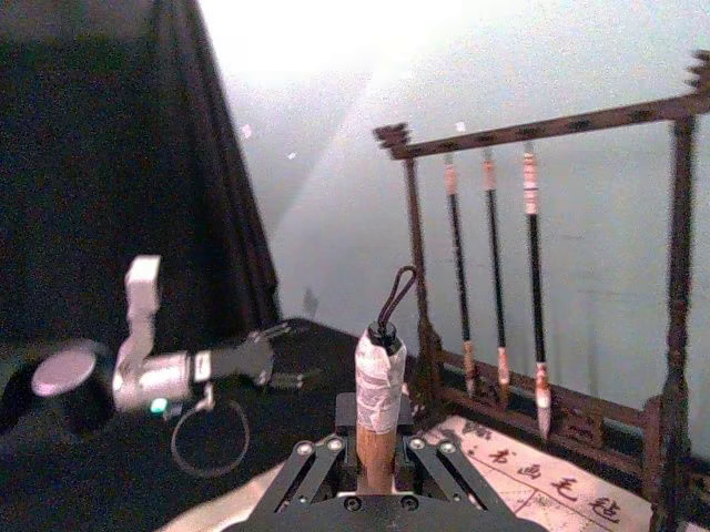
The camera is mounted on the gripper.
distance from camera to the spot at pixel (577,89)? Answer: Around 43.5 centimetres
If you stretched a string from the spot at pixel (150,151) straight to the spot at pixel (252,112), how long would it be? Answer: Around 25.1 centimetres
I need to know which is nearer the camera, the spot at pixel (430,313) or the spot at pixel (252,112). Answer: The spot at pixel (430,313)
